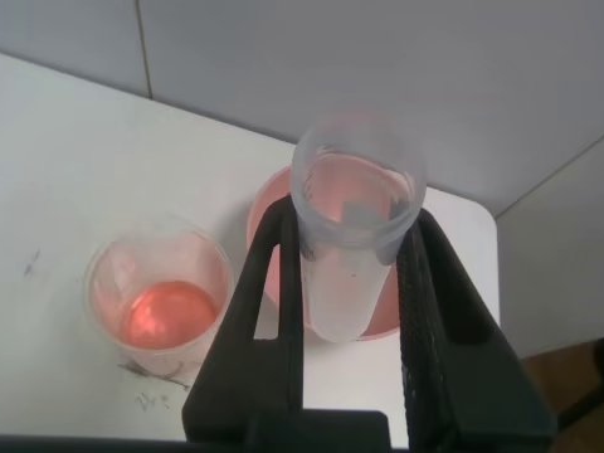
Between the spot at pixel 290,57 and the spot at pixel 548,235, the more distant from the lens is the spot at pixel 548,235.
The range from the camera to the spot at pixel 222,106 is 40.7 cm.
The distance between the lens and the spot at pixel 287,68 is 35.1 cm.
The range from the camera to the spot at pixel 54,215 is 34.1 cm.
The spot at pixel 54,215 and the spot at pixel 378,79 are 29.1 cm apart.
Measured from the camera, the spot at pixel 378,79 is 34.1 cm away.
